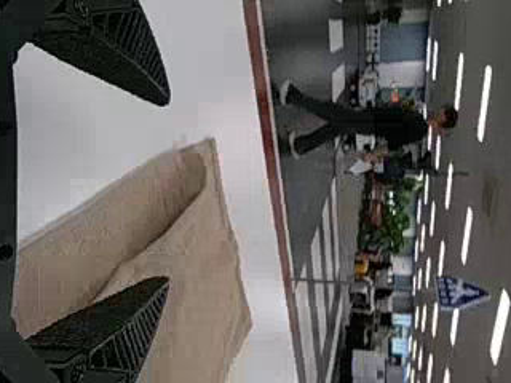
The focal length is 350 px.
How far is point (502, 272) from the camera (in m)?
4.91
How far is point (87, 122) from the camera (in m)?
0.26
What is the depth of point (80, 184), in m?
0.26
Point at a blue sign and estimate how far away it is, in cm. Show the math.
Location: (460, 294)
Endpoints: (436, 293), (489, 293)
Size in pixels = 489 - 436 = 53 px
Physical size ~ 50.5 cm
Distance = focal length * physical size / size in pixels = 350 * 50.5 / 53 = 333.5 cm
